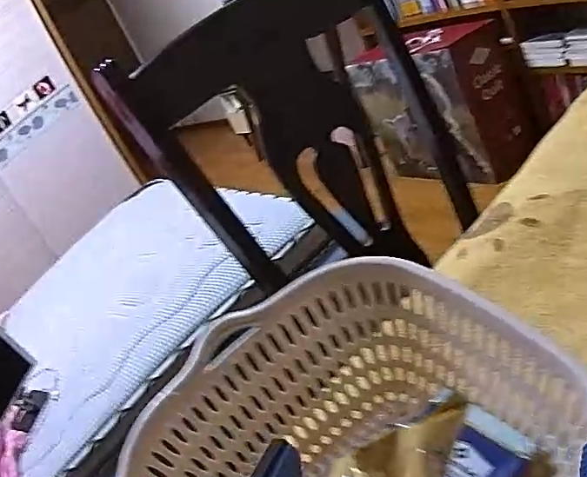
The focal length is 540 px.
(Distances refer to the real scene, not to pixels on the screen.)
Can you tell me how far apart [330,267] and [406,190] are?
1.889 m

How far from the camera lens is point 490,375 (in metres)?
0.201

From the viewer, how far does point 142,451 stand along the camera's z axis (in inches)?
8.41

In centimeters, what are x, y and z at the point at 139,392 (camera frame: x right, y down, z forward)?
(-36.8, 33.4, 116.4)

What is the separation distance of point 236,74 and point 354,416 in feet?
1.689

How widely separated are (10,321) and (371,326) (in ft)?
7.902

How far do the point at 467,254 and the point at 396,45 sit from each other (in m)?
0.521

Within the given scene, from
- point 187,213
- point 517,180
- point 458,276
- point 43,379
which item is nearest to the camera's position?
point 458,276

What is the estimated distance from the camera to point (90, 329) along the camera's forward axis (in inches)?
61.68

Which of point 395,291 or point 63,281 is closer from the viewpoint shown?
point 395,291

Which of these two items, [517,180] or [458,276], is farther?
[517,180]

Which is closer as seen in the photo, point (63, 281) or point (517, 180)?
point (517, 180)

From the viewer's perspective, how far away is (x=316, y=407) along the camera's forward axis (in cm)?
25.4

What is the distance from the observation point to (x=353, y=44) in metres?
2.347

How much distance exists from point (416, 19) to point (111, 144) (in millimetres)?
2522

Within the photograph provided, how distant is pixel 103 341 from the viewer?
1.445 metres

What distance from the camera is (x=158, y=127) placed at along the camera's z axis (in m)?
0.615

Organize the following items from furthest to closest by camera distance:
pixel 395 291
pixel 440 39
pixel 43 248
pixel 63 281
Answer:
pixel 43 248
pixel 63 281
pixel 440 39
pixel 395 291

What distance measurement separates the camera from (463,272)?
304 mm

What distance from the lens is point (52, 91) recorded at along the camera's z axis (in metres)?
3.501

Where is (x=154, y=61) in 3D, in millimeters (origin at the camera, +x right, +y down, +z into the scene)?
(-177, -213, 611)

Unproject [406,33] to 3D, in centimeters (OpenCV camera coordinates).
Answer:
(42.3, -86.1, 208.2)

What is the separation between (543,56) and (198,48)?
141.3 cm
